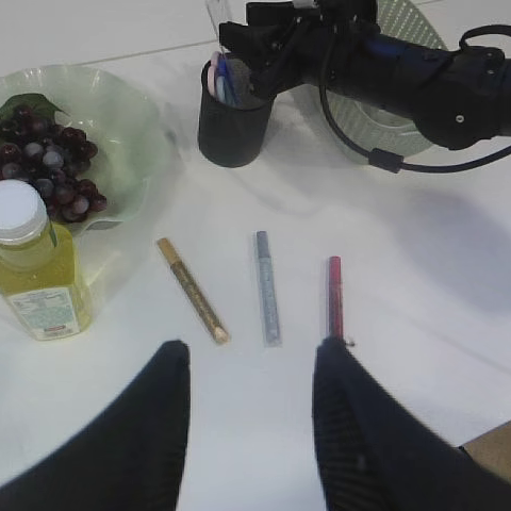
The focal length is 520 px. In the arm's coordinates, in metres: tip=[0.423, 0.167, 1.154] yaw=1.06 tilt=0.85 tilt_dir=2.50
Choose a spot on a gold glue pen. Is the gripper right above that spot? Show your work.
Gold glue pen: pixel (180, 270)
Where the gripper would land: (179, 472)
Offset right in the image ≈ -0.013 m
Offset up in the image ≈ 0.190 m
Image right, in the arm's axes = (cos(yaw), sin(yaw)) = (cos(1.06), sin(1.06)) = (0.489, 0.872)
Image up, in the arm's axes = (-sin(yaw), cos(yaw)) = (-0.872, 0.489)
Move = offset right · image right + offset up · image up = -0.013 · (0.489, 0.872) + 0.190 · (-0.872, 0.489) = (-0.172, 0.082) m
Target = tip + move = (0.423, 0.167) + (-0.172, 0.082) = (0.251, 0.249) m
Length of the move = √((-0.172)² + 0.082²) = 0.191 m
Lined up (within 0.02 m)? 0.191 ≥ 0.02, so no
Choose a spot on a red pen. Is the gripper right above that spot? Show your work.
Red pen: pixel (335, 330)
Where the gripper would land: (179, 472)
Offset right in the image ≈ 0.149 m
Offset up in the image ≈ 0.134 m
Image right, in the arm's axes = (cos(yaw), sin(yaw)) = (cos(1.06), sin(1.06)) = (0.489, 0.872)
Image up, in the arm's axes = (-sin(yaw), cos(yaw)) = (-0.872, 0.489)
Move = offset right · image right + offset up · image up = 0.149 · (0.489, 0.872) + 0.134 · (-0.872, 0.489) = (-0.044, 0.195) m
Target = tip + move = (0.423, 0.167) + (-0.044, 0.195) = (0.379, 0.362) m
Length of the move = √((-0.044)² + 0.195²) = 0.200 m
Lined up (within 0.02 m)? 0.200 ≥ 0.02, so no
